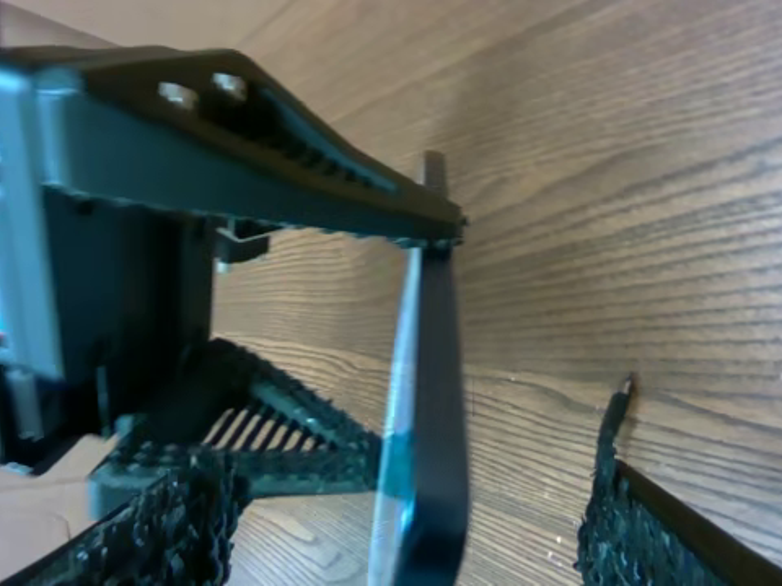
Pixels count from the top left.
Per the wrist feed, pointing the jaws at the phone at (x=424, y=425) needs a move up.
